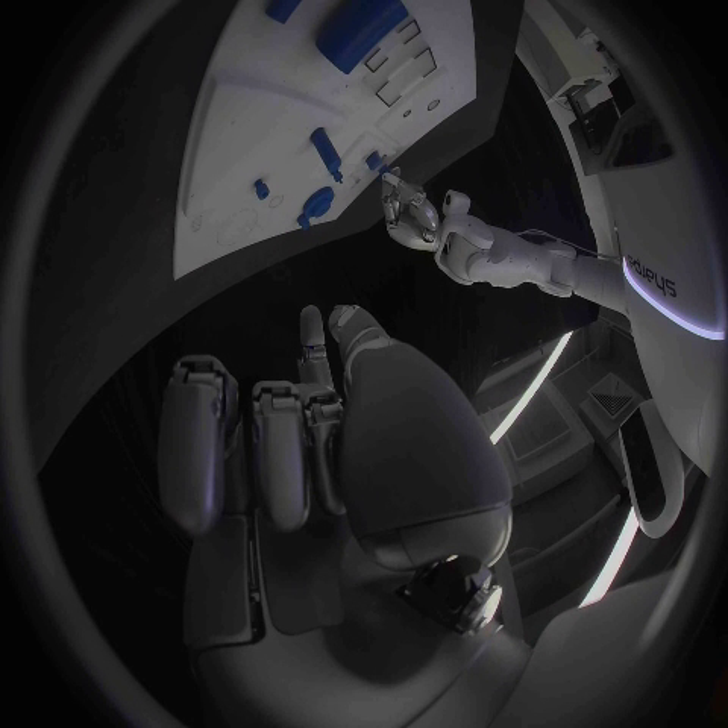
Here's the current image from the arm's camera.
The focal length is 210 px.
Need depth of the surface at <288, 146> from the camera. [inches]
5.6 inches

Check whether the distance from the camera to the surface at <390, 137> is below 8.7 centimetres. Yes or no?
no

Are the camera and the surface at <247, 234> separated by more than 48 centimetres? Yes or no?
no

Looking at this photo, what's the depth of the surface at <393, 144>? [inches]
9.5 inches

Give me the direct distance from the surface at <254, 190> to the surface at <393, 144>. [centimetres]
21.5 centimetres

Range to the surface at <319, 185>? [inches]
10.0 inches

